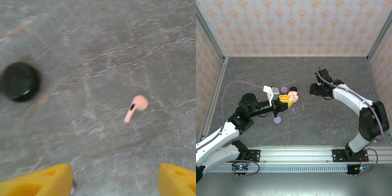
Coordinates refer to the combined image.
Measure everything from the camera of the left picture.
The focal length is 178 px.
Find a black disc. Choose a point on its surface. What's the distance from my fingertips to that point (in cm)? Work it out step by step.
Where the fingertips would meet: pixel (114, 171), depth ≈ 9.3 cm
Black disc: pixel (21, 81), depth ≈ 20.5 cm
Forward = object depth - fingertip depth = 20.5 - 9.3 = 11.2 cm
Right of the fingertips ≈ -10.9 cm
Down from the fingertips ≈ -6.2 cm
Straight-line distance = √(forward² + right² + down²) = √(11.2² + (-10.9)² + (-6.2)²) = 16.8 cm
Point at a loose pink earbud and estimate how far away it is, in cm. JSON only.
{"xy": [135, 106], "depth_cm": 18.0}
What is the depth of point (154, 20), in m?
0.191
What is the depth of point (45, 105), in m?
0.218
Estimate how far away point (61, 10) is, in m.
0.218
